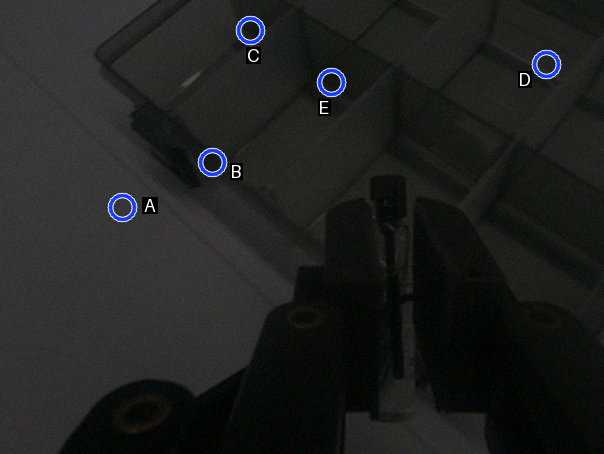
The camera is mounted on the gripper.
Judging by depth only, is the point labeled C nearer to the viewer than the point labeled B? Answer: no
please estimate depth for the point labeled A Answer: ~21.2 cm
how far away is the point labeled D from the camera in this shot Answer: ~19.9 cm
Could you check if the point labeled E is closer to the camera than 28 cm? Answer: yes
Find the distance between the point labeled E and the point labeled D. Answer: ~9.3 cm
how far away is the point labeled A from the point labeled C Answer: ~9.8 cm
